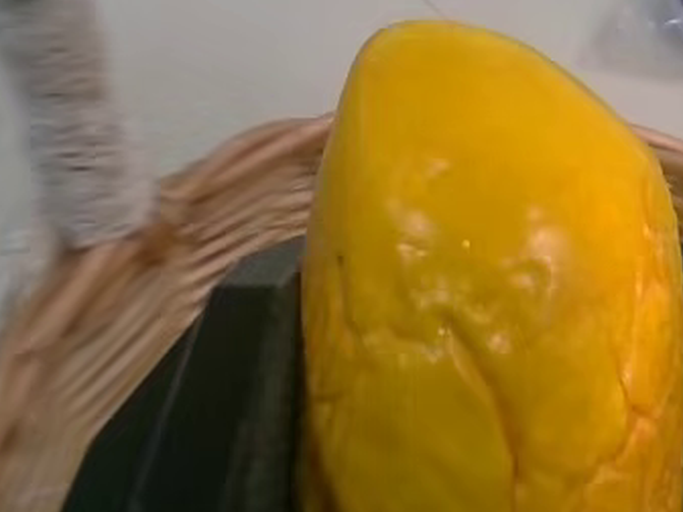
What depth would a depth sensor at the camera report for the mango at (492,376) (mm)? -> roughly 62 millimeters
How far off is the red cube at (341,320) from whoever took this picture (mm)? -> There isn't a red cube in this view.
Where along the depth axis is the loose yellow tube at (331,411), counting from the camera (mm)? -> I don't see any loose yellow tube in this image.
